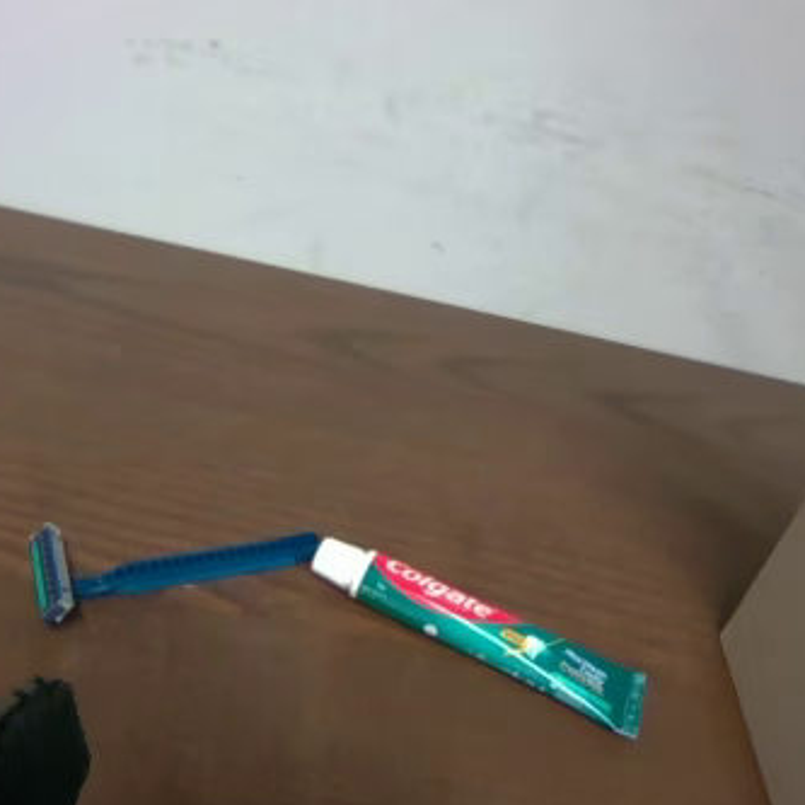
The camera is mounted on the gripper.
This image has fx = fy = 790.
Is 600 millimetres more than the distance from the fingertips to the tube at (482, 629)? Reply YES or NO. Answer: YES
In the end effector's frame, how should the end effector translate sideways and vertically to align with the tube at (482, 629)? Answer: right by 18 millimetres, then down by 136 millimetres
